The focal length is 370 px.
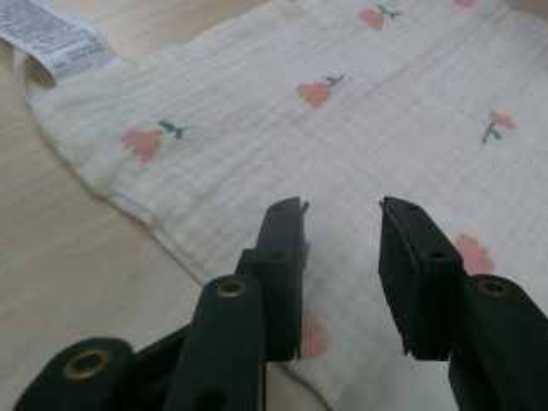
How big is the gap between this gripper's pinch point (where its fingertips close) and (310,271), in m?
0.028

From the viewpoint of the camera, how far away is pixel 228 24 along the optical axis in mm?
202

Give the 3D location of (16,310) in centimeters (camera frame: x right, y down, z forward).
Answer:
(-7.8, 3.2, 12.0)

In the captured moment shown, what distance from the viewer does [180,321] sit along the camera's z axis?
0.401 feet

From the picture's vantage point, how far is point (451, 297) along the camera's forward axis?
2.61 inches

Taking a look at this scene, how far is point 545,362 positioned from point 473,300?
0.015 metres

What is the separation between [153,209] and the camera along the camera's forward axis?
141 millimetres

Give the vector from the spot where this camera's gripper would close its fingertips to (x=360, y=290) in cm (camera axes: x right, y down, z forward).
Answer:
(1.2, 2.3, 2.0)

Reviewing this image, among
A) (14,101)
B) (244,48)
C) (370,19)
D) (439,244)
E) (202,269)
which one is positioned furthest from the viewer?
(370,19)

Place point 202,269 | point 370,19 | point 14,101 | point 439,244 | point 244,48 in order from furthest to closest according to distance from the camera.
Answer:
point 370,19 → point 244,48 → point 14,101 → point 202,269 → point 439,244

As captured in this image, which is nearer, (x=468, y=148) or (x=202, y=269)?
(x=202, y=269)

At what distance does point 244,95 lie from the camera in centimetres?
17.6

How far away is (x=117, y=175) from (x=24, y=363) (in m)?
0.068

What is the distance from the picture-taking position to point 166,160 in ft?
0.502

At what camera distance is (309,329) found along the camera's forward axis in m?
0.123

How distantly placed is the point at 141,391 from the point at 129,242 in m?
0.080

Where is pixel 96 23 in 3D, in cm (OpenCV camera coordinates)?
(-8.7, -9.0, 19.2)

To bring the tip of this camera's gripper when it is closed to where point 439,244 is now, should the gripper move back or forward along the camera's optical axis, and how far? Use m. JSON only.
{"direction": "back", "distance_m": 0.041}

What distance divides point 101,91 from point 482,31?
22.4 centimetres

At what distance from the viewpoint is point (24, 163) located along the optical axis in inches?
5.76

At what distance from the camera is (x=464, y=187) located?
0.159 meters

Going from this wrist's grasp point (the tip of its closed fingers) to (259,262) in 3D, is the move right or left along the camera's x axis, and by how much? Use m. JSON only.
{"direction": "left", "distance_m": 0.022}

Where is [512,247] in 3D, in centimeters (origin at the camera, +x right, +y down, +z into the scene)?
(9.9, 1.7, 14.5)

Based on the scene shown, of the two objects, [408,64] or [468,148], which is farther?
[408,64]

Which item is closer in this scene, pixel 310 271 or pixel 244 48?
pixel 310 271

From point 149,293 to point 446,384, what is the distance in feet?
0.336

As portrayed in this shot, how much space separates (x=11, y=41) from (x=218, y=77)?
9.2cm
